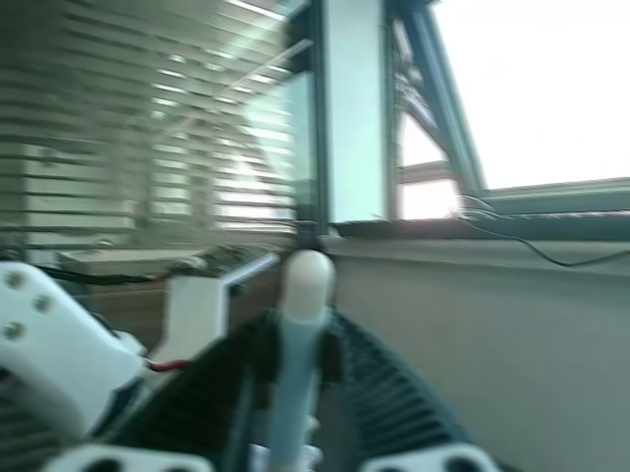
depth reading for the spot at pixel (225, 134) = 775 mm.
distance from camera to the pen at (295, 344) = 125 mm.
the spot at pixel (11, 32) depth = 590 mm.
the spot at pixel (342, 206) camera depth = 871 mm.
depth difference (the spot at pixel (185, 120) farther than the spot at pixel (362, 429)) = 648 mm.
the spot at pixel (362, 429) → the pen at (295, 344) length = 43 mm.
